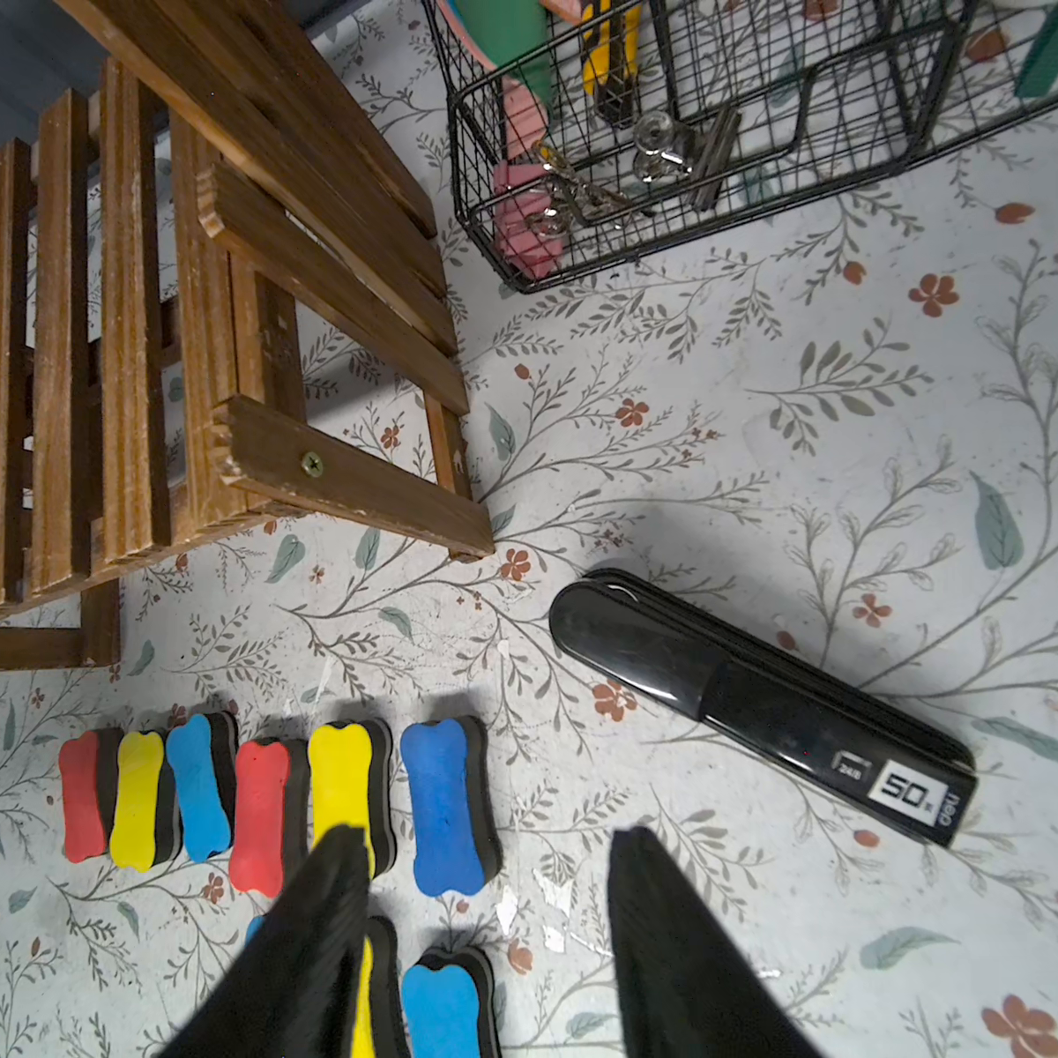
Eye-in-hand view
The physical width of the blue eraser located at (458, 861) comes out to 1.4in.
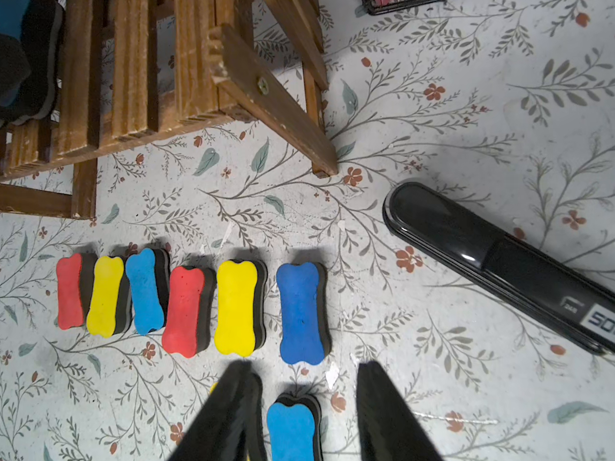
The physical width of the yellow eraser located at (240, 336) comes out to 1.5in.
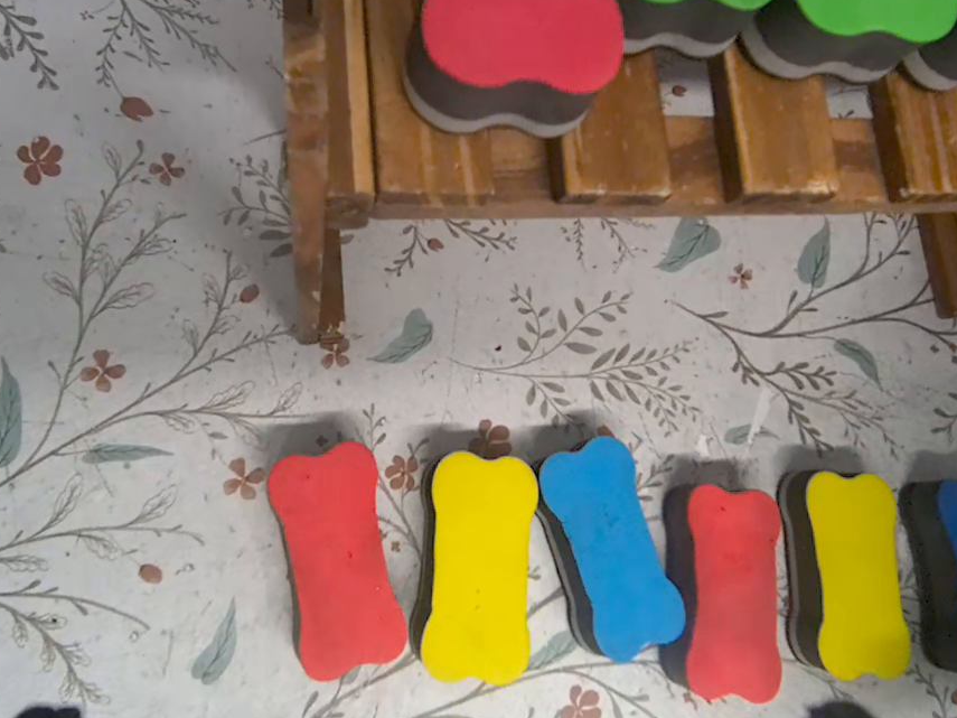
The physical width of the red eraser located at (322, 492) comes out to 1.2in.
